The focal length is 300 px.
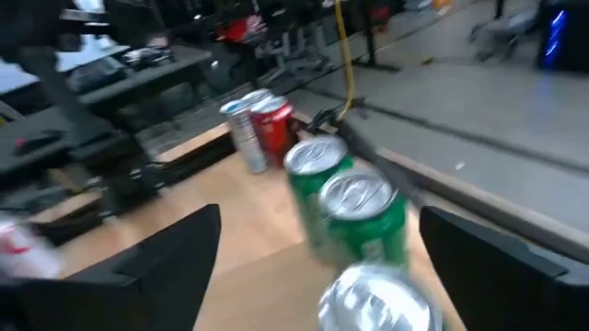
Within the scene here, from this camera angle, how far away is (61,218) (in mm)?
587

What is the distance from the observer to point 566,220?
4.203 feet

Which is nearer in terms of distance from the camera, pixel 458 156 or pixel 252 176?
pixel 252 176

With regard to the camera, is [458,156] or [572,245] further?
[458,156]

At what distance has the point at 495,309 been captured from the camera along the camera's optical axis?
0.072 metres

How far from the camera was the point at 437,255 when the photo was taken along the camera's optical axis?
0.095m

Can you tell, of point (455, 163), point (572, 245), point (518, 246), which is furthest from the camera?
point (455, 163)

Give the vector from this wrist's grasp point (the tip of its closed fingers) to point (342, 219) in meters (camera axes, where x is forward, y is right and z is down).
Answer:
(0.088, 0.018, 0.017)

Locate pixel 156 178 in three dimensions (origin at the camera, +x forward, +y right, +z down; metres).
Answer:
(0.610, -0.294, 0.027)

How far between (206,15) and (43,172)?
92.06 inches

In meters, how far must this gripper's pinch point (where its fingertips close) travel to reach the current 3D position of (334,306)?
0.066

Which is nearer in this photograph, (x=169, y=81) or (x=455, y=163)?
(x=169, y=81)

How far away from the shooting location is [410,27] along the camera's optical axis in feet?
14.013

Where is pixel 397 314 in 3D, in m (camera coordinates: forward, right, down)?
(0.138, 0.045, 0.069)

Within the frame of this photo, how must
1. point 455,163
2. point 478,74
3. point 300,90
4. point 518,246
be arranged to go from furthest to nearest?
point 300,90 → point 478,74 → point 455,163 → point 518,246

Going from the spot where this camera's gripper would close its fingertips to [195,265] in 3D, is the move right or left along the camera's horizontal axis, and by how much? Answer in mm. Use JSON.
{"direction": "left", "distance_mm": 40}

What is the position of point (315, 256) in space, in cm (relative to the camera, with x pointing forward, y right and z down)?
(32.9, 1.7, 10.0)

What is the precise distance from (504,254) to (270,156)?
504 millimetres

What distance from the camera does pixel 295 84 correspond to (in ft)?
11.652

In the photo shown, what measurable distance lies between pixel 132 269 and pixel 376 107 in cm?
270.1

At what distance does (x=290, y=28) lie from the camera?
2.301 metres

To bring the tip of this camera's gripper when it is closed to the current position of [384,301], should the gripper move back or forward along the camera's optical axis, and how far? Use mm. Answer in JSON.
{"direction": "forward", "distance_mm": 33}

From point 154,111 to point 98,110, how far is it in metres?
2.989

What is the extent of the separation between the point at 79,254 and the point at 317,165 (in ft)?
1.646

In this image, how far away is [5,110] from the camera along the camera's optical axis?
92.75 inches

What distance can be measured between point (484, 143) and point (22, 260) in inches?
82.98

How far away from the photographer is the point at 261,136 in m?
0.534
